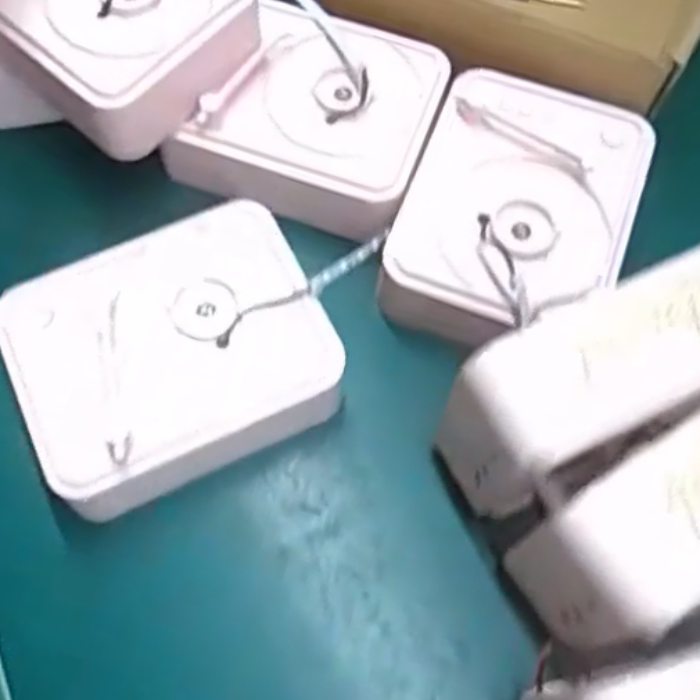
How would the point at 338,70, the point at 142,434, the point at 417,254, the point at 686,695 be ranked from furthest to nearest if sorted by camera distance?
the point at 338,70
the point at 417,254
the point at 142,434
the point at 686,695

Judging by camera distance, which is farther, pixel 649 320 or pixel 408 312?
pixel 408 312

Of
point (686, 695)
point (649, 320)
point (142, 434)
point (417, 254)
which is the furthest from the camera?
point (417, 254)

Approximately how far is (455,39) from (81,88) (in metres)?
0.181

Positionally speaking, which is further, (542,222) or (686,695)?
(542,222)

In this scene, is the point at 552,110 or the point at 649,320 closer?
the point at 649,320

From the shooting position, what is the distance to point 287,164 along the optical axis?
0.385m

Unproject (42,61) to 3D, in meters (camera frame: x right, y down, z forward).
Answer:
(-0.132, -0.123, 0.352)

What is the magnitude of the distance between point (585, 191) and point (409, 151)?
8.1 centimetres

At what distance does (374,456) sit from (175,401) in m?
0.095

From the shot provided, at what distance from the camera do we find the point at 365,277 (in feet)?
1.311

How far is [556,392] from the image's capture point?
0.290m

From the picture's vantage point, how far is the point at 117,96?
13.59 inches

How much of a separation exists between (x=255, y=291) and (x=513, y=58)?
6.83 inches

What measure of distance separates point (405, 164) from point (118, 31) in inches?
5.51

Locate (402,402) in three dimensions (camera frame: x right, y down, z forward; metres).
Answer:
(0.023, 0.023, 0.386)

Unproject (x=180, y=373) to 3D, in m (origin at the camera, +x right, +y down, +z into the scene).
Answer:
(-0.069, 0.010, 0.346)

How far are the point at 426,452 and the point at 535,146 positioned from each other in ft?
0.485

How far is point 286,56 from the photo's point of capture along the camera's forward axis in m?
0.408

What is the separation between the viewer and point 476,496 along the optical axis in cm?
35.9

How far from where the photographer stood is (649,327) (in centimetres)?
29.6

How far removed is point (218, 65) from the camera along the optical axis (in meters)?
0.388

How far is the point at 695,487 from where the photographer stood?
0.273 meters
